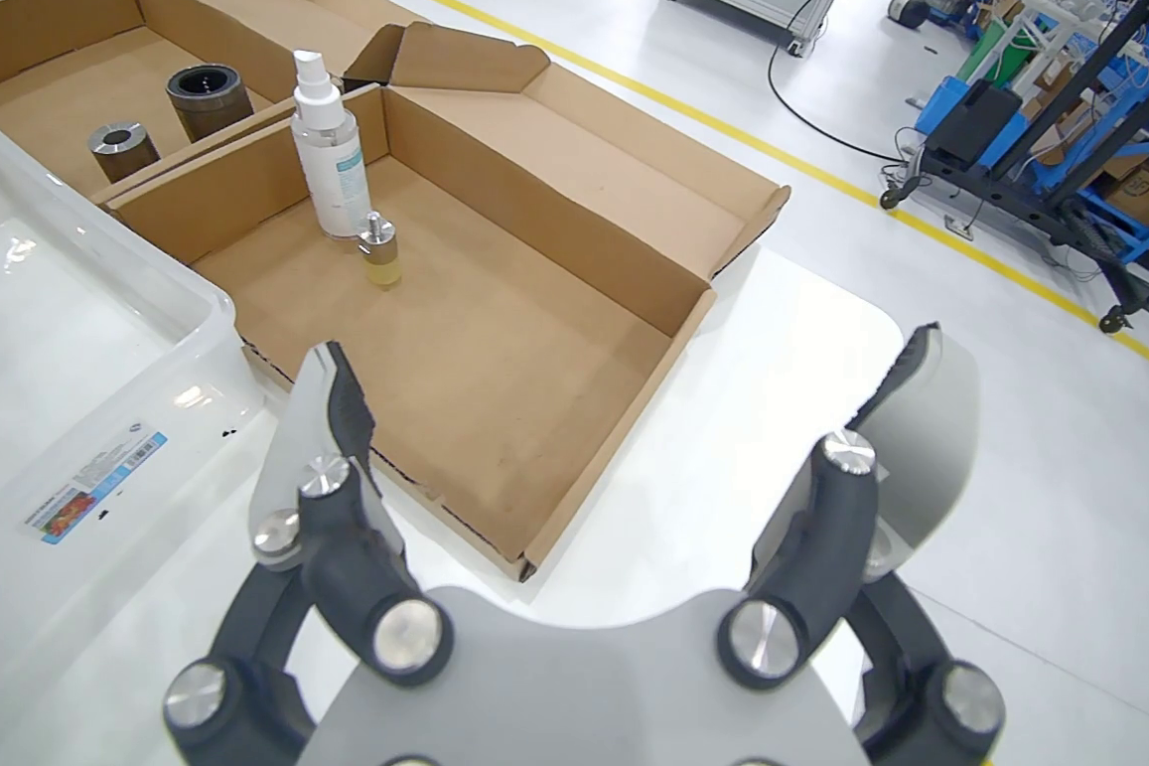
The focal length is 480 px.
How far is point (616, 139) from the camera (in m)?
0.55
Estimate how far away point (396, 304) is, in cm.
35.3
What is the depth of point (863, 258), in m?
1.53
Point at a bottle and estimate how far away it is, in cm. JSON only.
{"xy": [327, 155], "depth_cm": 31.4}
